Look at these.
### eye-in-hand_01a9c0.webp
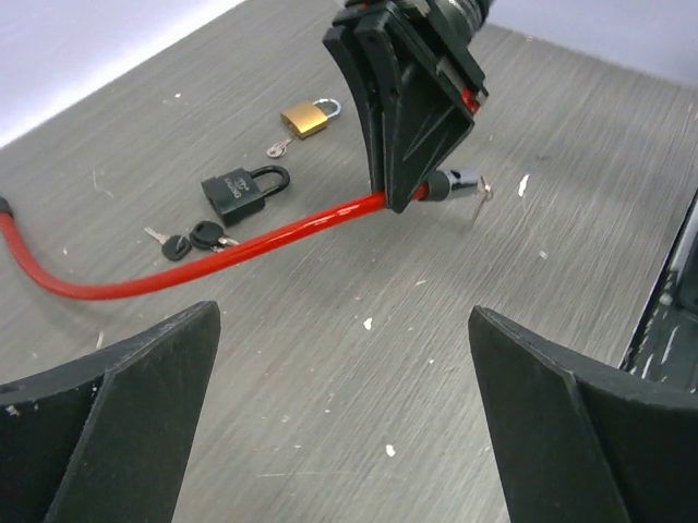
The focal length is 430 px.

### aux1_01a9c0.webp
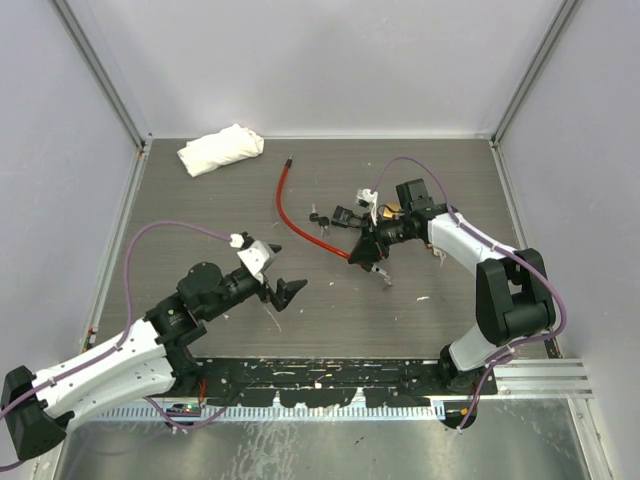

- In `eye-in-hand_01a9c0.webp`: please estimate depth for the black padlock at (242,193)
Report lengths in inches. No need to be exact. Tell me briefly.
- 17 inches or so.
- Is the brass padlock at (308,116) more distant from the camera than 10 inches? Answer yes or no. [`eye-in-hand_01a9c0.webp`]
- yes
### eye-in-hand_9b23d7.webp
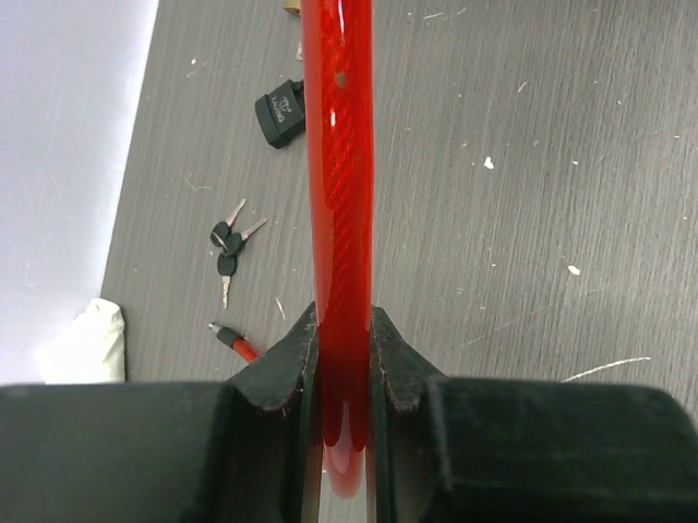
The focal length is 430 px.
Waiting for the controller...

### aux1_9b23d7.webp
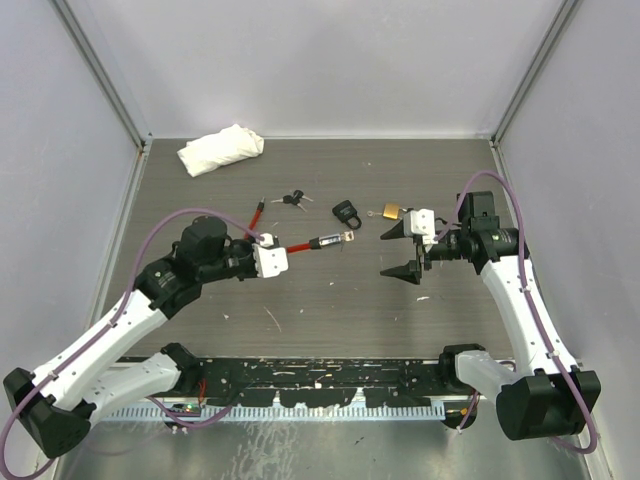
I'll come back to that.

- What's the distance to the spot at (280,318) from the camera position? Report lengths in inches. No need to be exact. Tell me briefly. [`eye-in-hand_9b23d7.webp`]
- Estimated at 17 inches.
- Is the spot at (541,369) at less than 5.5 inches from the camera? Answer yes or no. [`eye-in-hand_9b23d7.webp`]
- no
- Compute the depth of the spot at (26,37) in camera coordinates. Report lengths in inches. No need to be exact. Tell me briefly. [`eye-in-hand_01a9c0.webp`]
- About 20 inches from the camera.
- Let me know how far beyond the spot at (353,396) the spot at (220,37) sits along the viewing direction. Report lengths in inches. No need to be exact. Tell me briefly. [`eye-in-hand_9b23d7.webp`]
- Something like 17 inches.
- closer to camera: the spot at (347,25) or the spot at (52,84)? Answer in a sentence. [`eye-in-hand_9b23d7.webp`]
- The spot at (347,25) sits closer.
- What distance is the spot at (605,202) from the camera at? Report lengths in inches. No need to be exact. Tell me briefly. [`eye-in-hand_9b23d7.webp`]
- 12 inches from the camera.
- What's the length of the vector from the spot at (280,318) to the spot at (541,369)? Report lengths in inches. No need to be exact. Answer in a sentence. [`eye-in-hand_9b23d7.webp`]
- I get 10 inches.
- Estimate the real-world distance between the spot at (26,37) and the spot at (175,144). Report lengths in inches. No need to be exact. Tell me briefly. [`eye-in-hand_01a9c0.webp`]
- Best guess: 9 inches.
